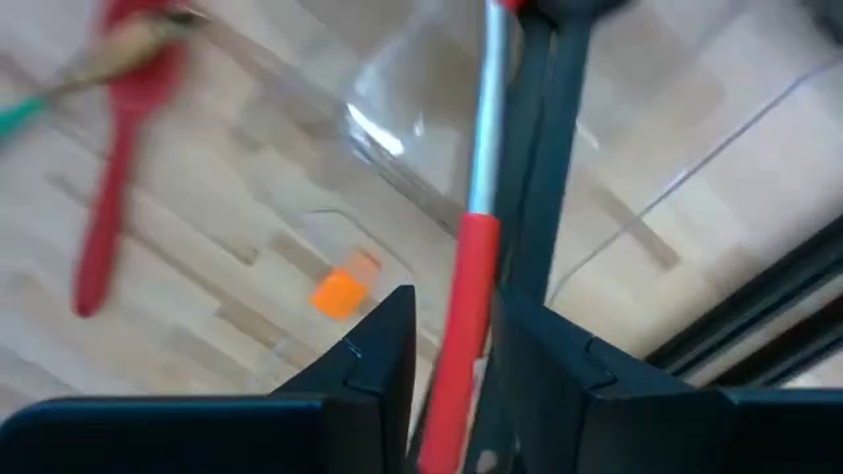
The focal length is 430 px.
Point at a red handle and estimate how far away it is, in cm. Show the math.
Location: (472, 285)
Edge pixels: (443, 342), (482, 349)
Size in the image = √((482 − 443)² + (349 − 342)²) = 40 px
True size ≈ 1.7 cm
Depth = focal length × true size / size in the image = 430 × 1.7 / 40 = 18.3 cm
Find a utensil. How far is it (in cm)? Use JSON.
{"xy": [141, 90], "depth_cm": 26.9}
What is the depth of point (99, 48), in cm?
26.8
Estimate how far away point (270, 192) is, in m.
0.30
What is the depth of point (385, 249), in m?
0.32
